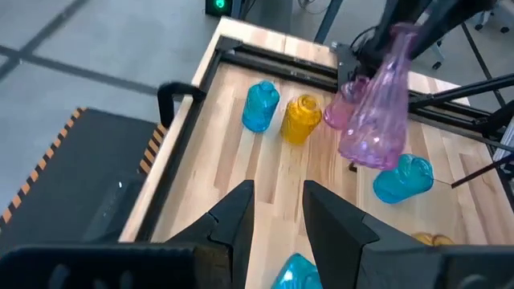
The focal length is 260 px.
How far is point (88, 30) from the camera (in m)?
1.83
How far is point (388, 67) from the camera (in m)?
0.26
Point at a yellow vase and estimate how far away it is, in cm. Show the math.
Pixel: (302, 117)
Edge pixels: (293, 143), (309, 95)
Size in pixels = sqrt((309 - 293)^2 + (143 - 95)^2) = 51 px
Actual size ≈ 10.3 cm
Depth = focal length * actual size / size in pixels = 260 * 10.3 / 51 = 52.5 cm
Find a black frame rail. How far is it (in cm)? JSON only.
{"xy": [291, 68], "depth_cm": 68.6}
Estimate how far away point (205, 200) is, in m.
0.46
